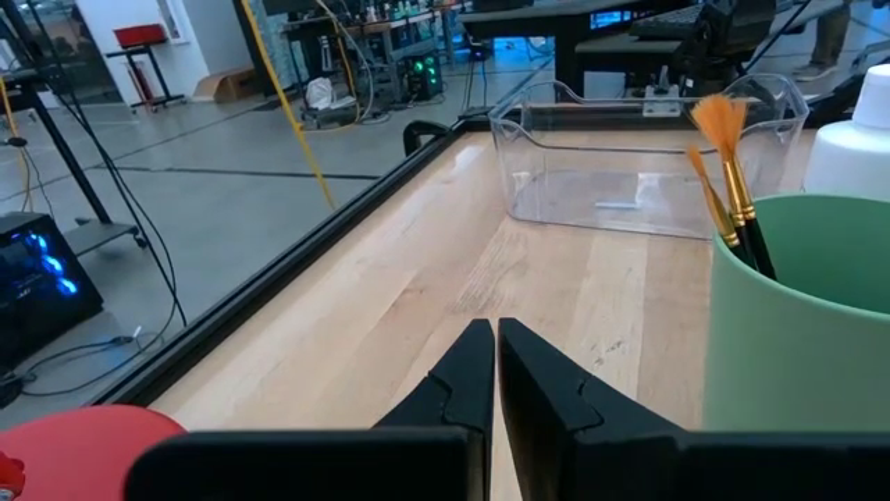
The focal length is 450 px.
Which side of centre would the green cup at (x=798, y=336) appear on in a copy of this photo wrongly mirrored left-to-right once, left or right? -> Left.
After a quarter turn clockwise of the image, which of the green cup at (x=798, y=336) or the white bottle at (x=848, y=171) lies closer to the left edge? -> The green cup.
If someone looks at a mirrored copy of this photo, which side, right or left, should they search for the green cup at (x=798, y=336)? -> Left.
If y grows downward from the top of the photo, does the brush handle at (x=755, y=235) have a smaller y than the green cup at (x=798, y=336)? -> Yes.
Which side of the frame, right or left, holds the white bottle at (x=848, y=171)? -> Right.
